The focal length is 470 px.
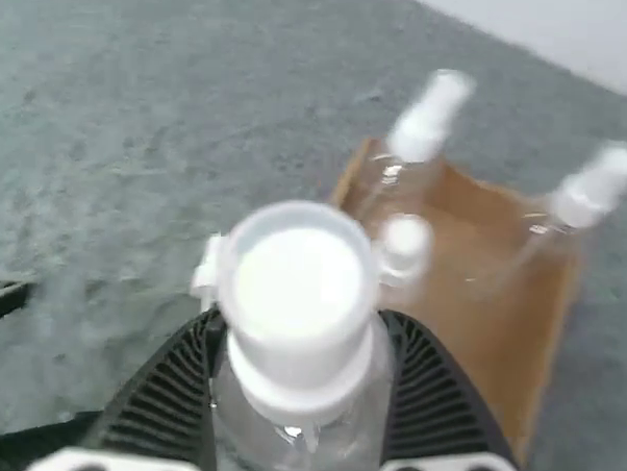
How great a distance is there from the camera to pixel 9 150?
0.364 m

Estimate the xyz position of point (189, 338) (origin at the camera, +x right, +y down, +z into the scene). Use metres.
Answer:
(-0.029, 0.024, 0.112)

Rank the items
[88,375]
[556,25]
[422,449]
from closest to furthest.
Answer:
[422,449]
[88,375]
[556,25]

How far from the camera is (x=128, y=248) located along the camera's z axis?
0.345 m

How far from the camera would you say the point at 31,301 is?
0.324 metres

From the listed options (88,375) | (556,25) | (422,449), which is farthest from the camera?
(556,25)

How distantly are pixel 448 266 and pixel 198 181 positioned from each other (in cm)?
19.4

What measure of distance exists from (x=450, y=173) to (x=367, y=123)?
0.302ft

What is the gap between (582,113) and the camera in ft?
1.377

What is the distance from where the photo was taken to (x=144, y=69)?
392mm

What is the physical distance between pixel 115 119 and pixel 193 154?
0.073 m

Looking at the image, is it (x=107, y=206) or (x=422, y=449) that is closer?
(x=422, y=449)

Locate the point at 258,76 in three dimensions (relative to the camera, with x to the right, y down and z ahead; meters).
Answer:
(-0.045, -0.132, 0.392)

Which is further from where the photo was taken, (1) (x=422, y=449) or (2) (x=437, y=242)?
(2) (x=437, y=242)

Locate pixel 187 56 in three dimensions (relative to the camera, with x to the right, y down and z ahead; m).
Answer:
(-0.105, -0.149, 0.397)

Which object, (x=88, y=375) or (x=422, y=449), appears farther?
(x=88, y=375)

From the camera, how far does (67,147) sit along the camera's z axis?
37.0 cm

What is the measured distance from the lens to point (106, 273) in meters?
0.336

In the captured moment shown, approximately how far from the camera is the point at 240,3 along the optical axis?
0.426 metres

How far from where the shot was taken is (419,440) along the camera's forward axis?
3.28 inches

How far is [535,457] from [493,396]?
0.162ft

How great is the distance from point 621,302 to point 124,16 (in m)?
0.463
